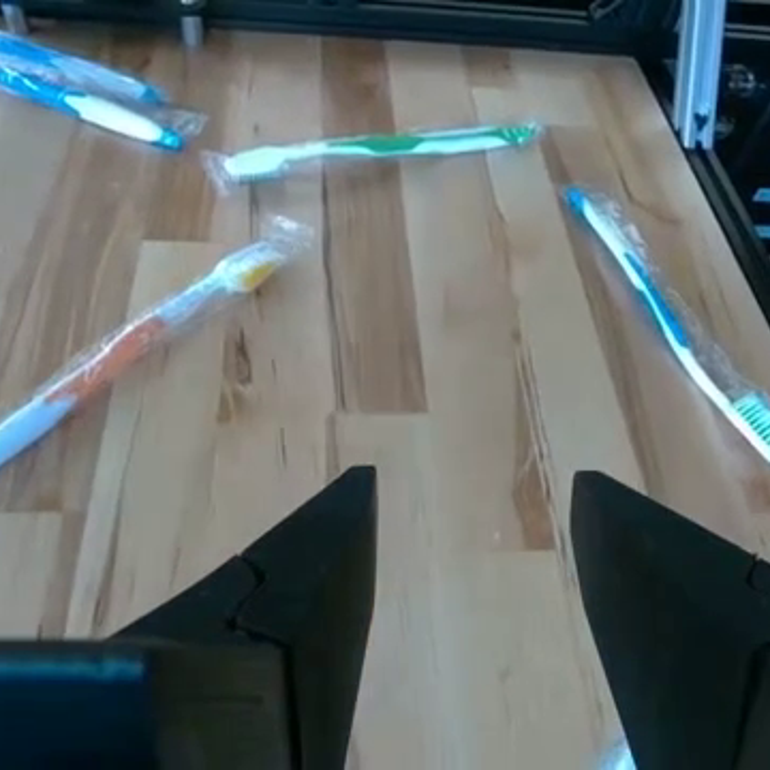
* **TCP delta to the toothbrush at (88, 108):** left: 8 inches / up: 3 inches / forward: 12 inches
